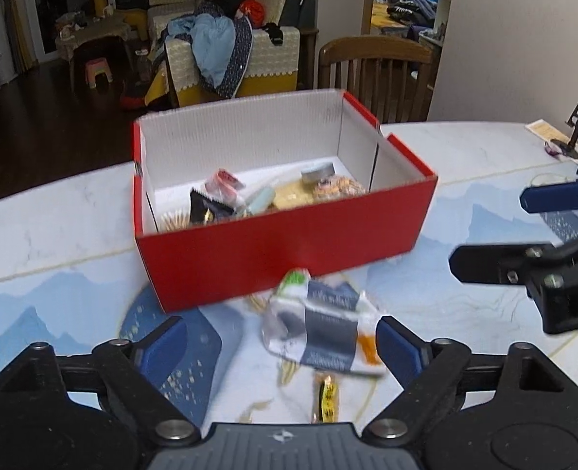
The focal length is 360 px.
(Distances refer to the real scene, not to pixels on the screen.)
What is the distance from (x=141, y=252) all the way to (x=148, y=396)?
0.710 ft

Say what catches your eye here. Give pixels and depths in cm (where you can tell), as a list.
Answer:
- dark packet (206,207): 36.3 cm
- patterned snack bag (337,188)
- table (43,242): 39.7 cm
- red box (281,251): 32.4 cm
- pale tube (259,199): 36.9 cm
- grey roll (318,173): 41.5 cm

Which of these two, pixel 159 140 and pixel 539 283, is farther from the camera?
pixel 159 140

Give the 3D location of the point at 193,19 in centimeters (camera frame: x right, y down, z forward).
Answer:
(-52.6, -119.8, 171.6)

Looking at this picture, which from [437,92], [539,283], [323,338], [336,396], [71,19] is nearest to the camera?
[539,283]

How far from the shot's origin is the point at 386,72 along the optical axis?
45.64 inches

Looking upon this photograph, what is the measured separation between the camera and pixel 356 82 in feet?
3.804

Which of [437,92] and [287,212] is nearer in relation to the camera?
[287,212]

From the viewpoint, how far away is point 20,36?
2.975 metres

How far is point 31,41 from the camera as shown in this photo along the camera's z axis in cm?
321.6

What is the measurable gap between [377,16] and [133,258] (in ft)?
12.126

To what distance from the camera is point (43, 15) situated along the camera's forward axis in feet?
10.202

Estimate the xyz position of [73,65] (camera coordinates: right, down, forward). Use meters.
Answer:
(-1.862, -1.471, 2.498)

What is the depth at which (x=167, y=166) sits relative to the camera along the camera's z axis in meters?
0.451

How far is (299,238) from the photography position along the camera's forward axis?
31.7 centimetres

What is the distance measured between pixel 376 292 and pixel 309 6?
1.915m

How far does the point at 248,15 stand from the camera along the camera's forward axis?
1736mm

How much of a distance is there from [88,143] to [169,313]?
208.3cm
